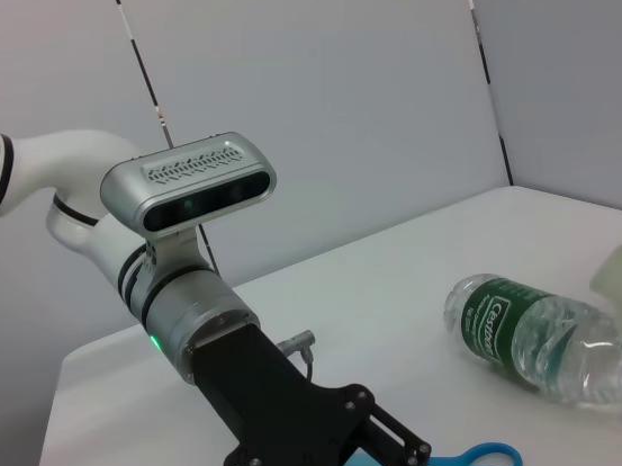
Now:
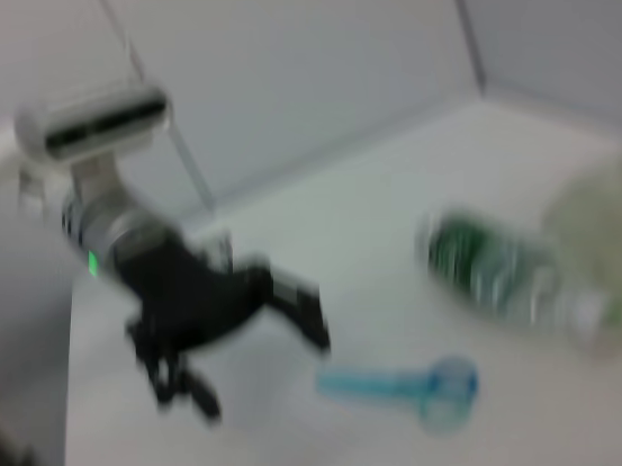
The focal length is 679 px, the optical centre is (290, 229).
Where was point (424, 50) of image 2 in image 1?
[450, 147]
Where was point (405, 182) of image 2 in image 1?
[429, 271]
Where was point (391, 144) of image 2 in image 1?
[414, 238]
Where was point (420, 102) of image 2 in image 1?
[444, 200]
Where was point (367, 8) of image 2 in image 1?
[393, 102]
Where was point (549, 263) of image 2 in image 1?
[603, 331]
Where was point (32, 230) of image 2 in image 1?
[29, 301]
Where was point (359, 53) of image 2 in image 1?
[384, 145]
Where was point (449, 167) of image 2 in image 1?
[476, 257]
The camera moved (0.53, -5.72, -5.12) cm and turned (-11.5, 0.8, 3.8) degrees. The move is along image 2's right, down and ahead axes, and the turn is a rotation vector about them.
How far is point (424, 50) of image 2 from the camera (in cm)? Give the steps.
In image 1: (450, 147)
Lens distortion: small
With the camera's turn undone = (450, 147) rotated by (11.5, -0.8, -3.8) degrees = (437, -7)
Shift in y = -7 - 50 = -57 px
Pixels from centre = -7 - 229 = -236 px
Depth = (focal length * move down - pixels from centre * move ahead) / shift = (679 * (-5.72) - (-236) * (-5.12)) / (-57) = (-3883.88 - 1208.32) / (-57) = -5092.2 / (-57) = 89.3 cm
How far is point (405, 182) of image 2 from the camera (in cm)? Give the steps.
In image 1: (429, 271)
Lens distortion: small
With the camera's turn undone = (429, 271) rotated by (11.5, -0.8, -3.8) degrees = (418, 125)
Shift in y = 125 - 182 = -57 px
Pixels from centre = 125 - 229 = -104 px
Depth = (focal length * move down - pixels from centre * move ahead) / shift = (679 * (-5.72) - (-104) * (-5.12)) / (-57) = (-3883.88 - 532.48) / (-57) = -4416.36 / (-57) = 77.5 cm
